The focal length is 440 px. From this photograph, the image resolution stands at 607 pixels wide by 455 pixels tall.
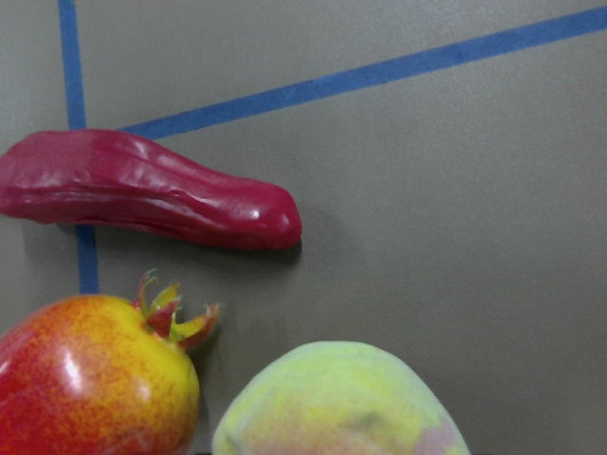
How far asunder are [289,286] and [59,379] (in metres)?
0.091

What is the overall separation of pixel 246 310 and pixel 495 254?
0.348ft

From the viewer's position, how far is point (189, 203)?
172 mm

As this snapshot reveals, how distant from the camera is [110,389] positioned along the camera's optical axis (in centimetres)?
13.0

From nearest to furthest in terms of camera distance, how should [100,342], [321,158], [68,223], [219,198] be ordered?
[100,342] < [219,198] < [321,158] < [68,223]

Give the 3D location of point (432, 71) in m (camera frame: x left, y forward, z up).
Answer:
(-0.056, 0.190, 0.067)

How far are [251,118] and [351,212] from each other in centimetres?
6.5

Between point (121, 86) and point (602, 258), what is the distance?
0.748 ft

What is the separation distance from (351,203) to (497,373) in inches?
3.47

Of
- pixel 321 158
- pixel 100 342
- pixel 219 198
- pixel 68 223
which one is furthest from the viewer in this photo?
pixel 68 223

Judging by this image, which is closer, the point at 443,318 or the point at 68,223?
the point at 443,318

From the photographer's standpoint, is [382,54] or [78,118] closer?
[382,54]

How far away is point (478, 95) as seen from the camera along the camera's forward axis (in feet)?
0.607

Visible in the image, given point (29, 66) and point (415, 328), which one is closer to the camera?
point (415, 328)

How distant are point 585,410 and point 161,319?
158 millimetres

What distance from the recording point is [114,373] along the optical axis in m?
0.133

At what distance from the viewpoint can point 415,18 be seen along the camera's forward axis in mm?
195

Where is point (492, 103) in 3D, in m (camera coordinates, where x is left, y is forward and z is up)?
(-0.079, 0.183, 0.051)

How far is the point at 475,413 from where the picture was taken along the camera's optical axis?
168 mm

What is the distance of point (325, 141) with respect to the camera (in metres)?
0.195

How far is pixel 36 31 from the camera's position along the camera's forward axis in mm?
235

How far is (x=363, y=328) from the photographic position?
7.10 inches

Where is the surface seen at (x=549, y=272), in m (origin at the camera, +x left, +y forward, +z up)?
(-0.096, 0.170, -0.018)
